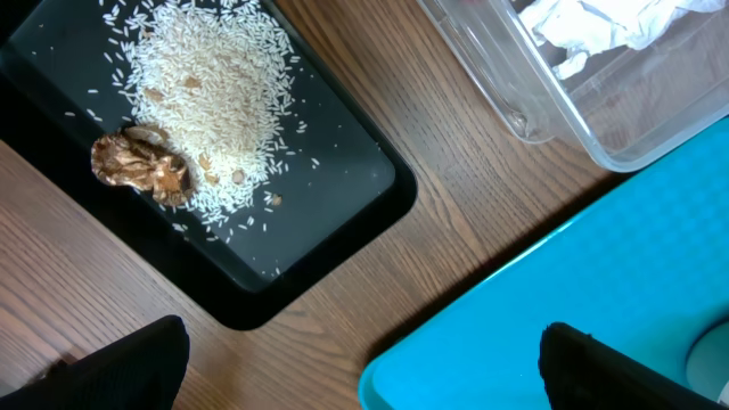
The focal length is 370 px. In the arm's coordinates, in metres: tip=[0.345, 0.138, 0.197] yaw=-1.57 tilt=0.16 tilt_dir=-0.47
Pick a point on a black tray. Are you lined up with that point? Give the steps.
Black tray: at (347, 198)
Where the gripper would land: (347, 169)
Gap right in the picture ≈ 0.001 m
Gap up in the picture ≈ -0.024 m
Picture right, in the arm's axes = (cos(yaw), sin(yaw)) = (cos(-1.57), sin(-1.57)) = (0.001, -1.000)
Picture up, in the arm's axes = (-sin(yaw), cos(yaw)) = (1.000, 0.001)
Move = gap right × picture right + gap up × picture up = 0.001 × (0.001, -1.000) + (-0.024) × (1.000, 0.001) = (-0.024, -0.001) m
New position = tip + move = (0.345, 0.138) + (-0.024, -0.001) = (0.321, 0.137) m
Length of the move = √((-0.024)² + (-0.001)²) = 0.024 m
Lined up (within 0.02 m)? 0.024 ≥ 0.02, so no
